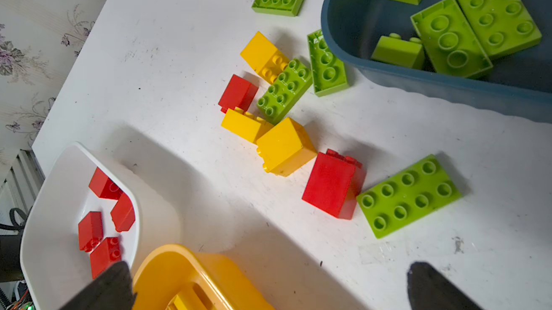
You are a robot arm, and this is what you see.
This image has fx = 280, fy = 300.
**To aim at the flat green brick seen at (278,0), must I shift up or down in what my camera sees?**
up

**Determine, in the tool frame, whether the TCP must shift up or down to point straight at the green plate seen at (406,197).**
down

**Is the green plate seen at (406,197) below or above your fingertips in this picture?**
above

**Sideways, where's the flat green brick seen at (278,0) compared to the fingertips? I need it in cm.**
right 1.7 cm

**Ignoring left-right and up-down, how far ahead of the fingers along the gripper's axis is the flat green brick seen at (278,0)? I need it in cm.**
29.6 cm

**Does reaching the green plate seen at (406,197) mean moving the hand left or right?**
right

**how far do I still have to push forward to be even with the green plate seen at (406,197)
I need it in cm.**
9.4 cm

